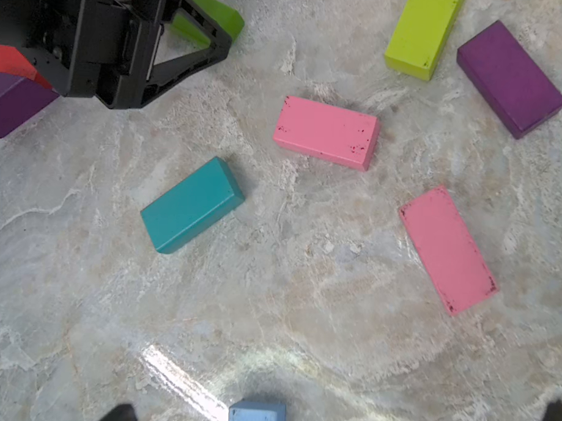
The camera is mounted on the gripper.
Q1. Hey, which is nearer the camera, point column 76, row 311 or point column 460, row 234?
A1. Point column 460, row 234.

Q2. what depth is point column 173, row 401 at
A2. About 267 mm.

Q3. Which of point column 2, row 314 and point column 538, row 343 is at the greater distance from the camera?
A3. Point column 2, row 314.

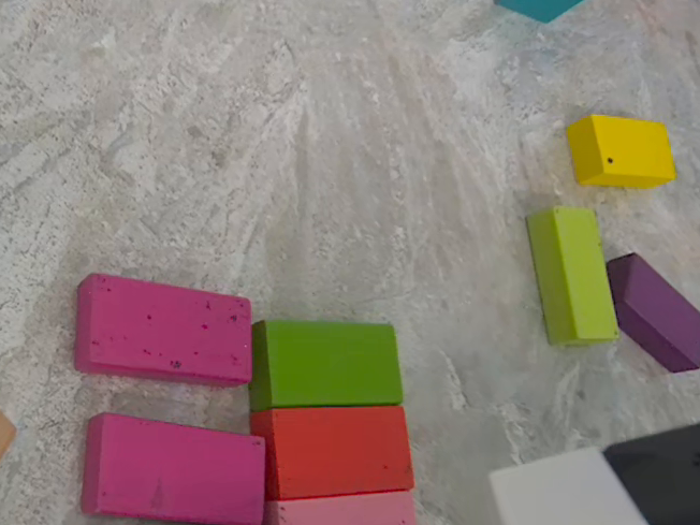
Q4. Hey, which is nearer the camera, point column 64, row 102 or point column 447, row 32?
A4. Point column 64, row 102.

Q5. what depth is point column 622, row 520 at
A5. About 128 mm.

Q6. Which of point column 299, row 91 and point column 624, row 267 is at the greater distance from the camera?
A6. Point column 624, row 267.

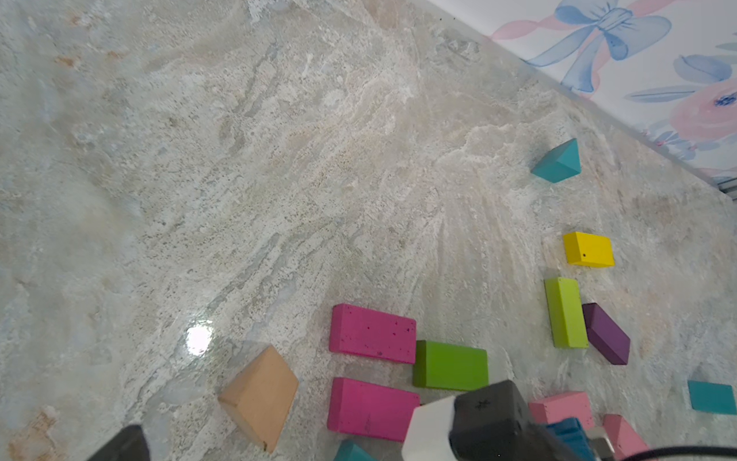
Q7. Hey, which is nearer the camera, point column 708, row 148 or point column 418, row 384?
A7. Point column 418, row 384.

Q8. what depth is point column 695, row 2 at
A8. About 448 mm.

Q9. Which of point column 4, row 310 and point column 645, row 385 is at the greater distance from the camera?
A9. Point column 645, row 385.

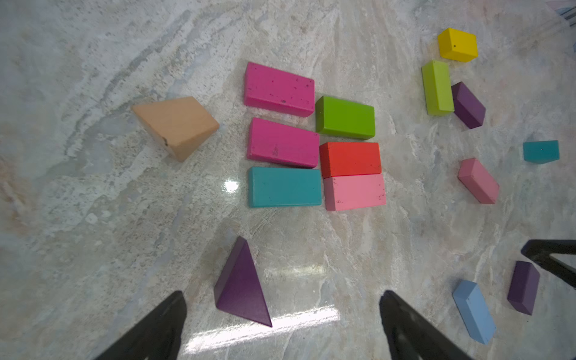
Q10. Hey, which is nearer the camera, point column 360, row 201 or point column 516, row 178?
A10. Point column 360, row 201.

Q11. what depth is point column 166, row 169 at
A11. About 145 mm.

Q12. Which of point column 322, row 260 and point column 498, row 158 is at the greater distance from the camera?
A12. Point column 498, row 158.

